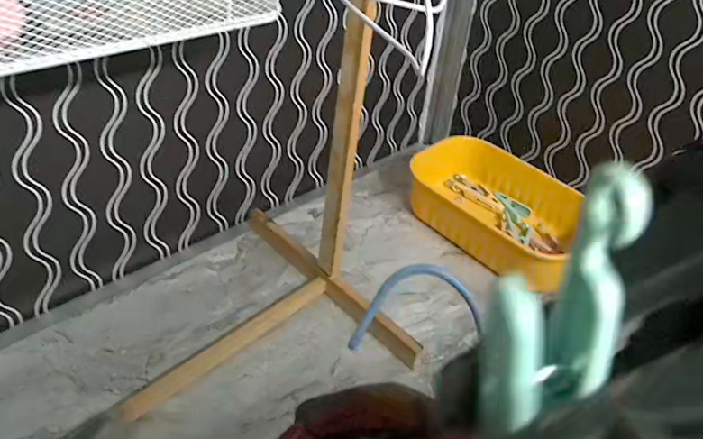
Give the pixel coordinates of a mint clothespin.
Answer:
(558, 321)

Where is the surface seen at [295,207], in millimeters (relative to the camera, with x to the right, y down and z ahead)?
(-77, -22, 848)

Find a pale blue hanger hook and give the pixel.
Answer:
(414, 273)

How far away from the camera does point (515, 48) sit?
0.880m

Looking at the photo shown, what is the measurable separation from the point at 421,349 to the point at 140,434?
0.269 metres

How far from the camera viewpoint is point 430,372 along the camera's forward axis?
0.640 meters

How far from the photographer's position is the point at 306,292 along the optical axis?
27.08 inches

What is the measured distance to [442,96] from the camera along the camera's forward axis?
0.993 m

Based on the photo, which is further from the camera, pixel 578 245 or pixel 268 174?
pixel 268 174

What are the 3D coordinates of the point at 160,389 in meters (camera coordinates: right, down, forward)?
(-0.170, 0.137, 0.582)

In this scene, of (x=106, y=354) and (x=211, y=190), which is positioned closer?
(x=106, y=354)

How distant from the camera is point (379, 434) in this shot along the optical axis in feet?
1.386

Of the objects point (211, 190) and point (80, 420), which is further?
point (211, 190)

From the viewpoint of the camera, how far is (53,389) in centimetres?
57.7

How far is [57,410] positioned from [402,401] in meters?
0.317

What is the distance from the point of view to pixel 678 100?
727 millimetres

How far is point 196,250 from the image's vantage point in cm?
73.4

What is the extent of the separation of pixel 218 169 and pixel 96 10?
350mm

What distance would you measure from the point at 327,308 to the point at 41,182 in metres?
0.312
